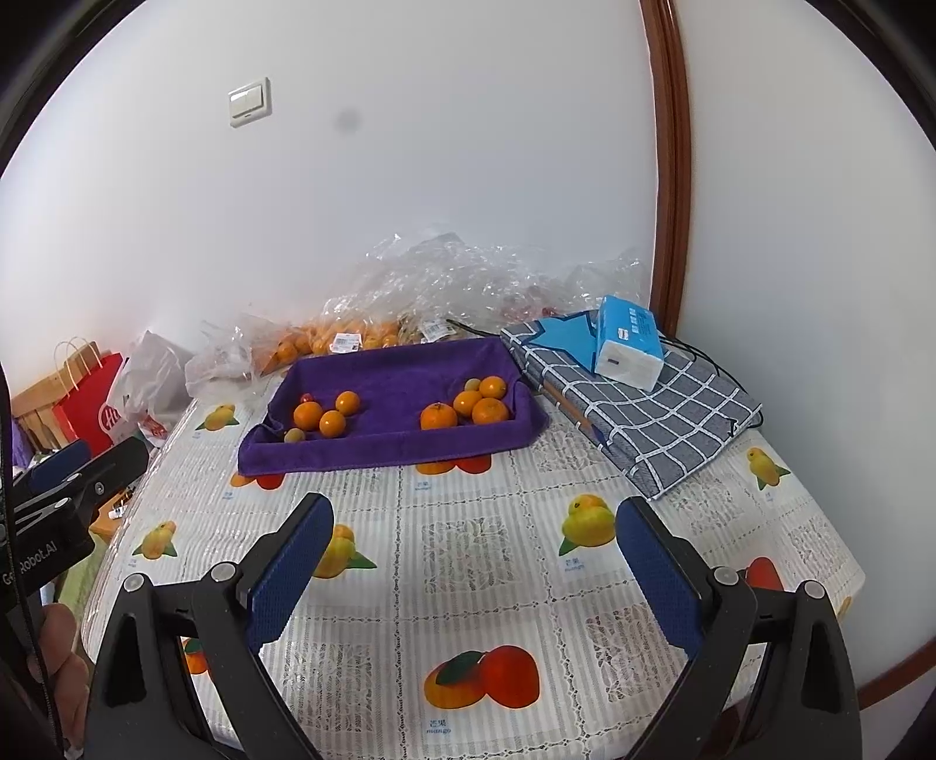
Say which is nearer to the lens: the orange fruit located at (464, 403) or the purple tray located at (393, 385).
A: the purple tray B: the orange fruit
B
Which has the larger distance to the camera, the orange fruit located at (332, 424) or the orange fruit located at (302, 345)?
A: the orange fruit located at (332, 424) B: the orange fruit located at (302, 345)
B
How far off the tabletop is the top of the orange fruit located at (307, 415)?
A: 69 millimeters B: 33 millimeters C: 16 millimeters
B
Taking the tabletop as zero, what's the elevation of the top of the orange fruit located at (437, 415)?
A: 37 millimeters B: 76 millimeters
A
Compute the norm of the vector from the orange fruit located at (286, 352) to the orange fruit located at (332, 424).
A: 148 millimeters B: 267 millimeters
B
